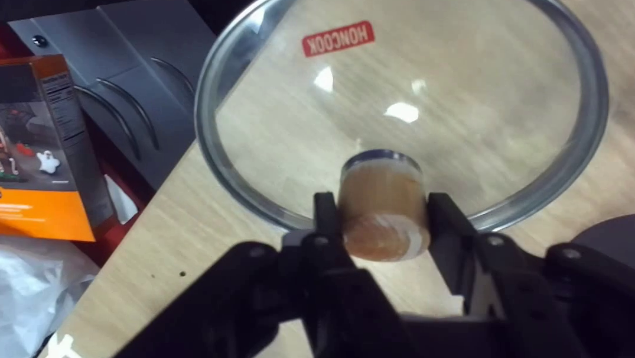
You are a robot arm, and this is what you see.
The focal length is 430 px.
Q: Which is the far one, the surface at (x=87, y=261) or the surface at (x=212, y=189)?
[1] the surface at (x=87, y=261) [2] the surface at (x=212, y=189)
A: [1]
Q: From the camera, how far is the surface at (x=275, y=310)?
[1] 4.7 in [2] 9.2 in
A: [1]
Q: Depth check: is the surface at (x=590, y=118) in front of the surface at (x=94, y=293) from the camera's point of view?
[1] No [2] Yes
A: [2]
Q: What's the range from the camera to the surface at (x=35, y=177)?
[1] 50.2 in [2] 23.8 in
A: [2]
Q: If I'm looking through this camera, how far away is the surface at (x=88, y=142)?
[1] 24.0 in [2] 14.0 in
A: [1]
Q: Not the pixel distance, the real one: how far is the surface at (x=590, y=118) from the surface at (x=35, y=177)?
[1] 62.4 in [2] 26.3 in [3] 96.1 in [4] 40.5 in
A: [2]
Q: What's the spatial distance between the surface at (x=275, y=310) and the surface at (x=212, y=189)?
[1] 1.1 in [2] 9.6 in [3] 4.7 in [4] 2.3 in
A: [2]
